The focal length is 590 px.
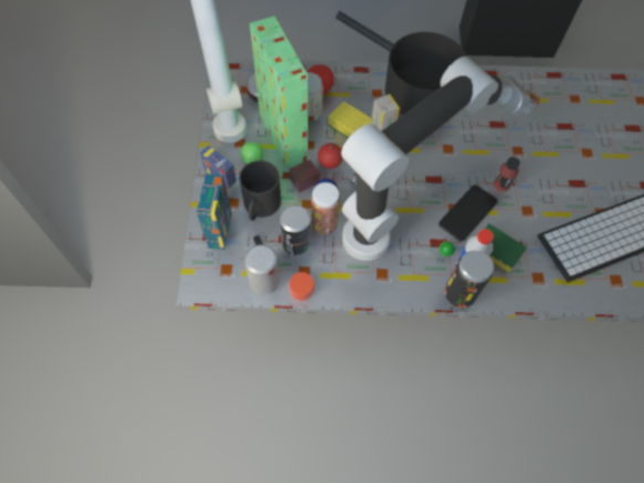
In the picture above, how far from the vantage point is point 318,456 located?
193.5 centimetres

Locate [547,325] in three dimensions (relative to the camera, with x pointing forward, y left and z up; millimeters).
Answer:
(2158, -820, -306)

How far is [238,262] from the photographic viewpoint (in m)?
1.35

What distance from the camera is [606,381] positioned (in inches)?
81.44

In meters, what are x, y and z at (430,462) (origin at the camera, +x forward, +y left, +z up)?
(1.934, -0.352, -0.719)

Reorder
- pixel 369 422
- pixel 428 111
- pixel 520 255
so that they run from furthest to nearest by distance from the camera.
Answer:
1. pixel 369 422
2. pixel 520 255
3. pixel 428 111

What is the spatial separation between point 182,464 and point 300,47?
1.87m

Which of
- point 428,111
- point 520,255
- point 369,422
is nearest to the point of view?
point 428,111

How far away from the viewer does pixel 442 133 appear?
60.37 inches

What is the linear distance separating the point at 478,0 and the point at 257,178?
5.281ft

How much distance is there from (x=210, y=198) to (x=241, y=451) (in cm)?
104.7

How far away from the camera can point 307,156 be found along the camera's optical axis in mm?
1469

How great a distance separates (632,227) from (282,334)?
3.910ft

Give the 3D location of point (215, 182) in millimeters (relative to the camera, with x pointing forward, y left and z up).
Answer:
(1254, 225, 125)

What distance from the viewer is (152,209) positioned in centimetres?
235.3

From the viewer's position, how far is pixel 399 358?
6.865 feet

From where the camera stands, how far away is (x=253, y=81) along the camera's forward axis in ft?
5.11

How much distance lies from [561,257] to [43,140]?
2115 millimetres

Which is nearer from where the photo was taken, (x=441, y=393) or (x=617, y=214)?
(x=617, y=214)

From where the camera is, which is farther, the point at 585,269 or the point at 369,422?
the point at 369,422

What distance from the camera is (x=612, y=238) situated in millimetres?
1381

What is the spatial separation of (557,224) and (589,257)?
0.11m
